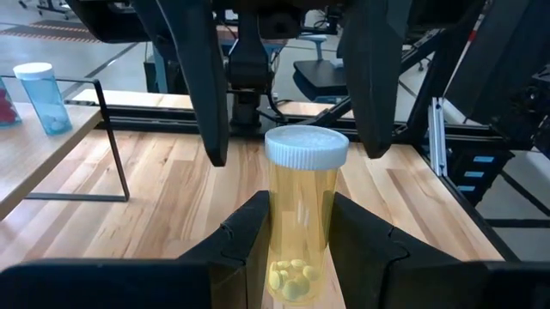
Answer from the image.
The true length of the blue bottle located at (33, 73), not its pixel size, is six centimetres.
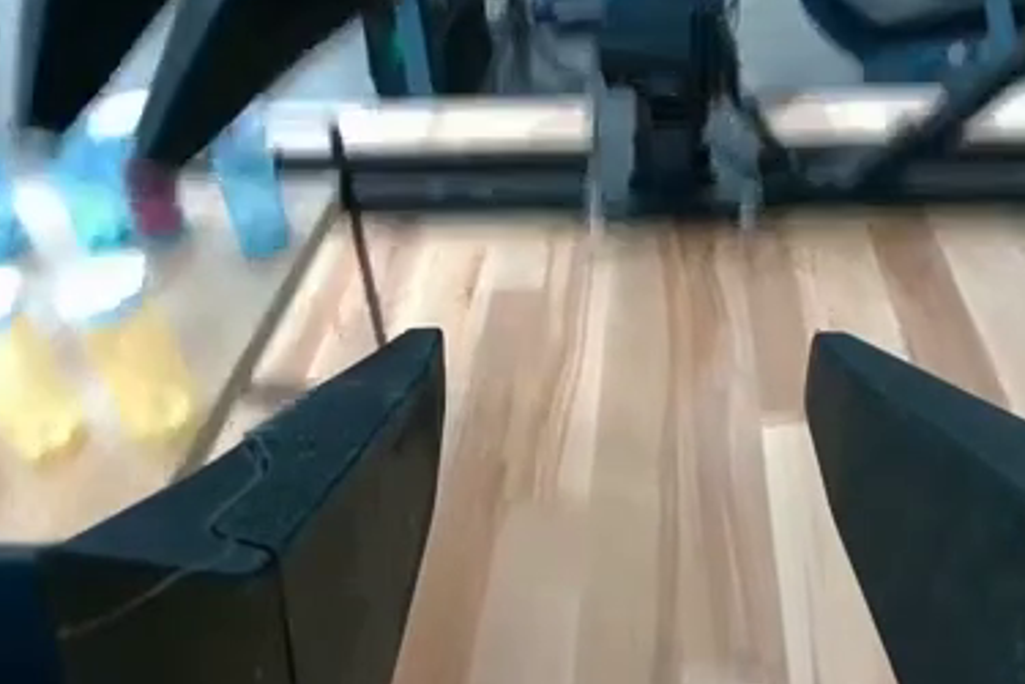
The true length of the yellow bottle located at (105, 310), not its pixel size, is six centimetres.
